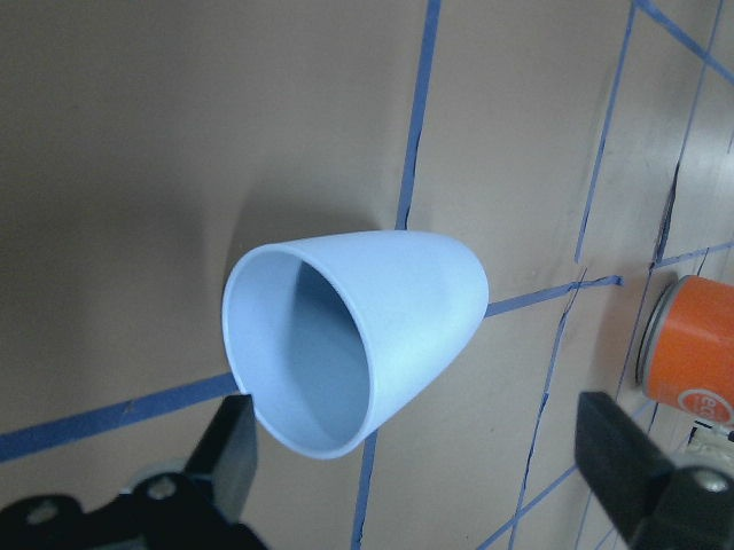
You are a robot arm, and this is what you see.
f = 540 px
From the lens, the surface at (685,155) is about 62.1 cm away.
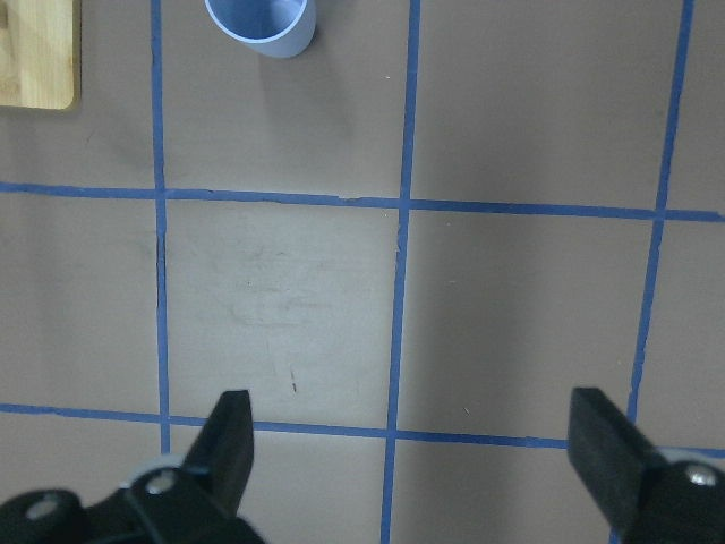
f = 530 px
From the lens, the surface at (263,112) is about 49.8 cm away.
